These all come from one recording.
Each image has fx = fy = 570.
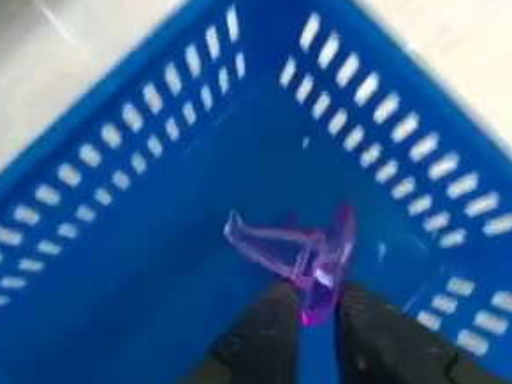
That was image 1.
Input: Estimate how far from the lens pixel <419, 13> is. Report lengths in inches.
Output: 7.6
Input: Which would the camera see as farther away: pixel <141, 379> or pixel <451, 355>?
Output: pixel <141, 379>
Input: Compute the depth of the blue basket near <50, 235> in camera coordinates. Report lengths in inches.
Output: 6.2
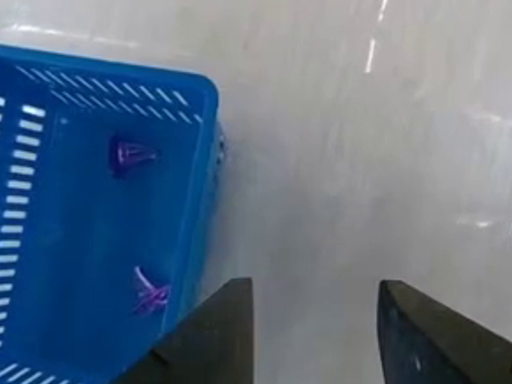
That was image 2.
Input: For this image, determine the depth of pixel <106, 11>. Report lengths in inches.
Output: 10.9
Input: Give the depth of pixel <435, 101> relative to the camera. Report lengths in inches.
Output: 9.3
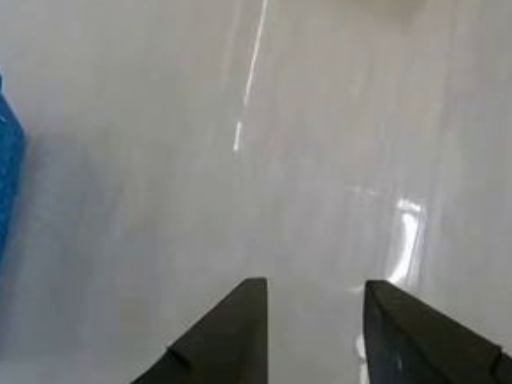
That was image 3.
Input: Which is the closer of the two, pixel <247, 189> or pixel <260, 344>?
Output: pixel <260, 344>
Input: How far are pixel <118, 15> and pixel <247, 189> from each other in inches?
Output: 4.8
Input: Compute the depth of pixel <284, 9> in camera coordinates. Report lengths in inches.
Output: 12.3
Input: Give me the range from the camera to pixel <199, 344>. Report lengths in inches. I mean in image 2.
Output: 3.0
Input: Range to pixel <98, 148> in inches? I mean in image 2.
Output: 10.7
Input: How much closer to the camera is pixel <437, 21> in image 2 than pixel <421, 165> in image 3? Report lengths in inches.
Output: 2.1
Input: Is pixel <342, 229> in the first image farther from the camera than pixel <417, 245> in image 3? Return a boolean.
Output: False
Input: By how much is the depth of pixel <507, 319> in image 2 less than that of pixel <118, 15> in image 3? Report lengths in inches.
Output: 3.6
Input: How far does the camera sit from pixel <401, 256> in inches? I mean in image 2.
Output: 9.3
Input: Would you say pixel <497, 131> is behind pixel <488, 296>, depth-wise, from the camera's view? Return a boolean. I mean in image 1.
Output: True
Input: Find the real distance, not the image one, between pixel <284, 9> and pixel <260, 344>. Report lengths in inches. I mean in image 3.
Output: 10.2
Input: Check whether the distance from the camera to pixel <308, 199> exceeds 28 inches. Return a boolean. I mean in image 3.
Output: False
